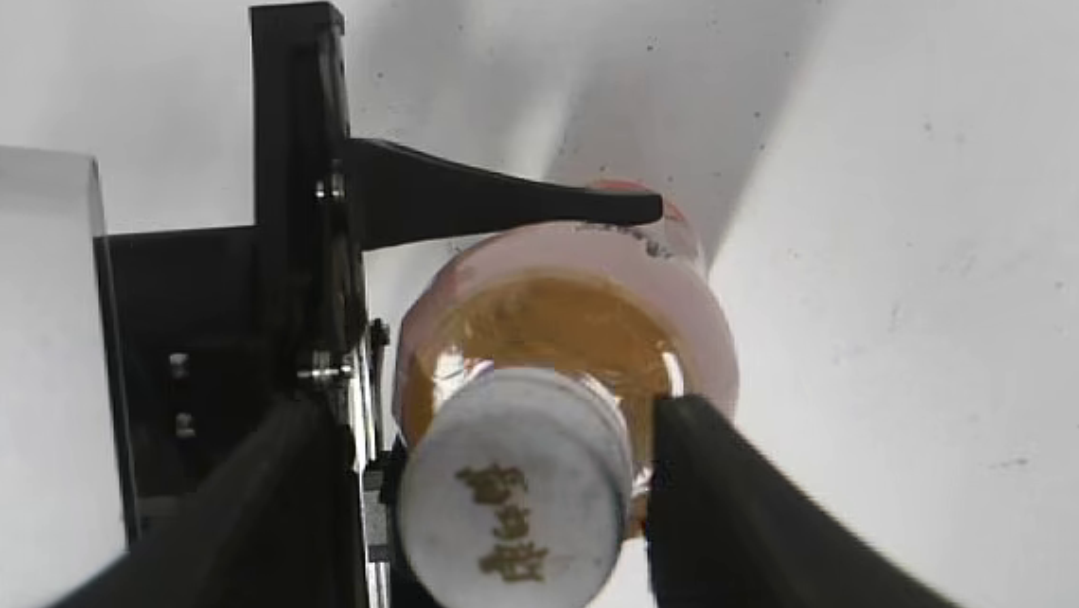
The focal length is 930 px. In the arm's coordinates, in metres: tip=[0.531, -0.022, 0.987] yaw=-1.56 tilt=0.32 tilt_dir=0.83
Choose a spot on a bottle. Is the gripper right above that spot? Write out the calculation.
Bottle: pixel (542, 345)
Where the gripper would land: (489, 469)
Offset right in the picture ~ 0.003 m
Offset up in the picture ~ 0.009 m
Picture right, in the arm's axes = (cos(yaw), sin(yaw)) = (cos(-1.56), sin(-1.56)) = (0.011, -1.000)
Picture up, in the arm's axes = (-sin(yaw), cos(yaw)) = (1.000, 0.011)
Move = offset right * picture right + offset up * picture up = 0.003 * (0.011, -1.000) + 0.009 * (1.000, 0.011) = (0.009, -0.003) m
New position = tip + move = (0.531, -0.022) + (0.009, -0.003) = (0.540, -0.025) m
Distance to move = sqrt(0.009**2 + (-0.003)**2) = 0.009 m
Lined up (within 0.02 m)? 0.009 < 0.02, so yes
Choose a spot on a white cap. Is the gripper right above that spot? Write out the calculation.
White cap: pixel (513, 499)
Where the gripper would land: (489, 469)
Offset right in the picture ~ 0.006 m
Offset up in the picture ~ 0.004 m
Picture right, in the arm's axes = (cos(yaw), sin(yaw)) = (cos(-1.56), sin(-1.56)) = (0.011, -1.000)
Picture up, in the arm's axes = (-sin(yaw), cos(yaw)) = (1.000, 0.011)
Move = offset right * picture right + offset up * picture up = 0.006 * (0.011, -1.000) + 0.004 * (1.000, 0.011) = (0.004, -0.006) m
New position = tip + move = (0.531, -0.022) + (0.004, -0.006) = (0.535, -0.028) m
Distance to move = sqrt(0.004**2 + (-0.006)**2) = 0.007 m
Lined up (within 0.02 m)? 0.007 < 0.02, so yes
